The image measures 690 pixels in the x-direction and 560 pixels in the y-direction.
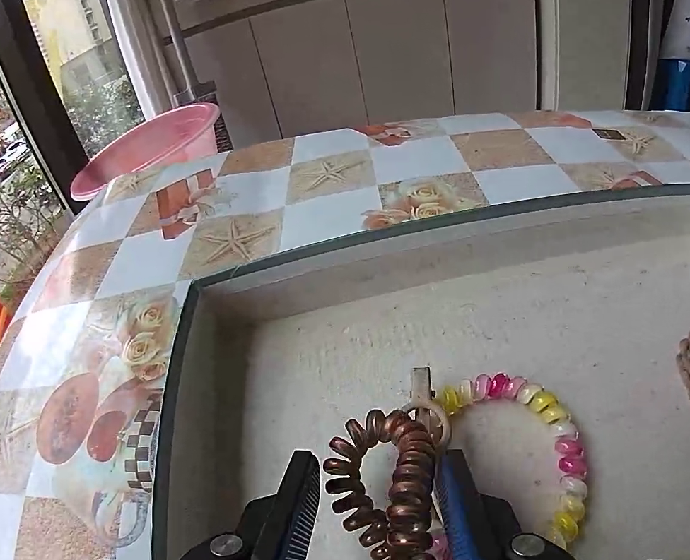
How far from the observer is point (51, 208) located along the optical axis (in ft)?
3.12

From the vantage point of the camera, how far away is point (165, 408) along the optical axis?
13.9cm

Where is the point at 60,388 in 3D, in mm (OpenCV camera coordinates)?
(-156, 51, 195)

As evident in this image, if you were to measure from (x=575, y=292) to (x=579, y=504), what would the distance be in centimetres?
10.4

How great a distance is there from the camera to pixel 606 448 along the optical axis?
0.12 metres

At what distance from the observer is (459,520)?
0.08 m

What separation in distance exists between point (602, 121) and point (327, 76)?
1.12 m

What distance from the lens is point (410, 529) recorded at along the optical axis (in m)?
0.10

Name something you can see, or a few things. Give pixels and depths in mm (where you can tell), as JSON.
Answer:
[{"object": "shallow white tray", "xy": [551, 264], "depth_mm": 196}, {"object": "pink basin", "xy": [148, 151], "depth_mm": 1040}, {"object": "brown spiral hair tie", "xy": [403, 504]}]

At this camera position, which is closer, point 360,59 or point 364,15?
point 364,15

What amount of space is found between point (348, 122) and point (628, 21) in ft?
3.23

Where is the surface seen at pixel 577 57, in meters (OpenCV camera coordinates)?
(0.676, -0.714, 1.073)

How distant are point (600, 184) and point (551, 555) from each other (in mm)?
255

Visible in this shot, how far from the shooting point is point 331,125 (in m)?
1.41

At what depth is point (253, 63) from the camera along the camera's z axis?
4.048 feet

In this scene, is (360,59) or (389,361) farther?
(360,59)

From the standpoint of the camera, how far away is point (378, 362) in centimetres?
17.4

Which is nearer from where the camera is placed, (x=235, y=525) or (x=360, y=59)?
(x=235, y=525)
